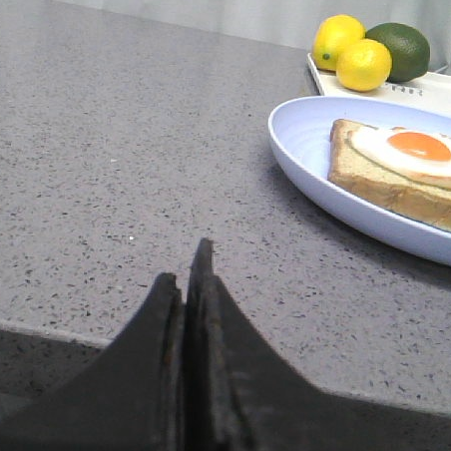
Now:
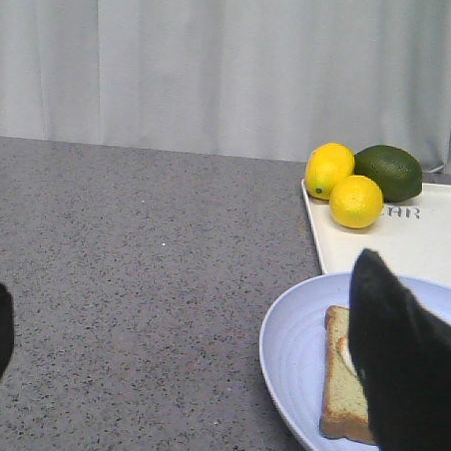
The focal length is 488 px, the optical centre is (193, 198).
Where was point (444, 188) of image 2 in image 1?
[447, 78]
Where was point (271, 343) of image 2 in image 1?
[278, 132]
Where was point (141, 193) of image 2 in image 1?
[141, 44]
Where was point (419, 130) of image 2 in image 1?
[428, 25]
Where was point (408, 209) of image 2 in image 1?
[412, 89]
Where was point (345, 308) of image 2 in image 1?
[353, 121]
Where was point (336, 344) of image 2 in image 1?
[345, 137]
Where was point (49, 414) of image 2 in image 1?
[45, 158]
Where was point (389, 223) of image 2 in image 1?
[393, 94]
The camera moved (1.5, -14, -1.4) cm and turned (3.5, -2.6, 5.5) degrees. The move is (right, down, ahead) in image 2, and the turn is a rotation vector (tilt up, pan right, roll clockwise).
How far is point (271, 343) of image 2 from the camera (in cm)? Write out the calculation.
Same point in image 1: (278, 132)
Lens distortion: small
Without the rotation = (278, 132) rotated by (-3.5, 2.6, -5.5) degrees = (295, 153)
Disparity in y = 153 − 343 = -190 px
Pixels from centre = 153 − 198 = -45 px
Depth = (focal length × move down − pixels from centre × move ahead) / disparity = (488 × (-14) − (-45) × (-1.4)) / (-190) = (-6832 − 63) / (-190) = -6895 / (-190) = 36.3 cm
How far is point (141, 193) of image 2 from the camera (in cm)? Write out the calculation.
Same point in image 1: (141, 44)
Lens distortion: small
Without the rotation = (141, 44) rotated by (-3.5, 2.6, -5.5) degrees = (151, 81)
Disparity in y = 81 − 193 = -112 px
Pixels from centre = 81 − 198 = -117 px
Depth = (focal length × move down − pixels from centre × move ahead) / disparity = (488 × (-14) − (-117) × (-1.4)) / (-112) = (-6832 − 163.8) / (-112) = -6995.8 / (-112) = 62.5 cm
